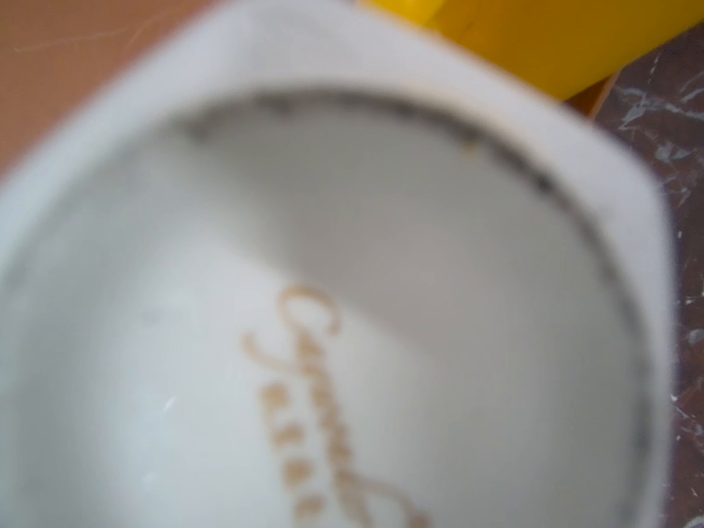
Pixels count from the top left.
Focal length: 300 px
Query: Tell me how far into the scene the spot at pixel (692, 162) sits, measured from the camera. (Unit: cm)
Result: 13.2
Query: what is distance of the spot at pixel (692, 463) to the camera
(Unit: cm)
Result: 14.9
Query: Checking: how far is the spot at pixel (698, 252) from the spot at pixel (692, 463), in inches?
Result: 4.2
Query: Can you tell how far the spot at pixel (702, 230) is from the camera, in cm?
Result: 13.5
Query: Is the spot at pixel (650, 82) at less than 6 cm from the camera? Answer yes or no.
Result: No.
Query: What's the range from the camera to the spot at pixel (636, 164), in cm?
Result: 13.2
